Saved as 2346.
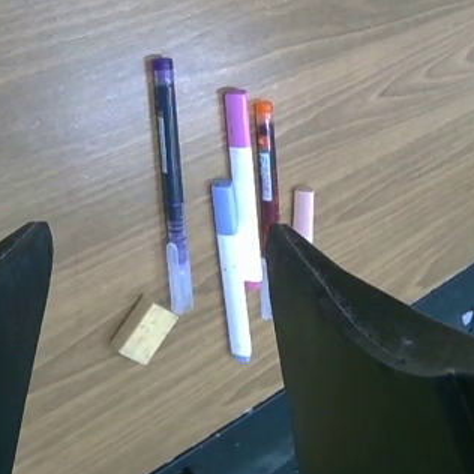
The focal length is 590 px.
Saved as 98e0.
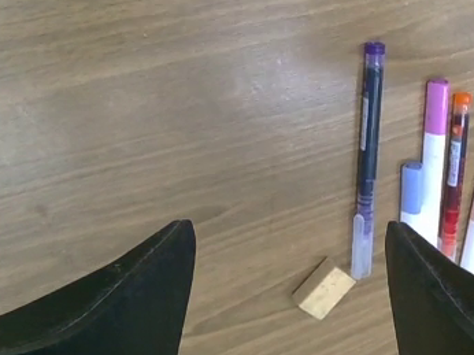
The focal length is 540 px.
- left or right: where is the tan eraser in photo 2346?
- left
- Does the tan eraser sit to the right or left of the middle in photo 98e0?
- right
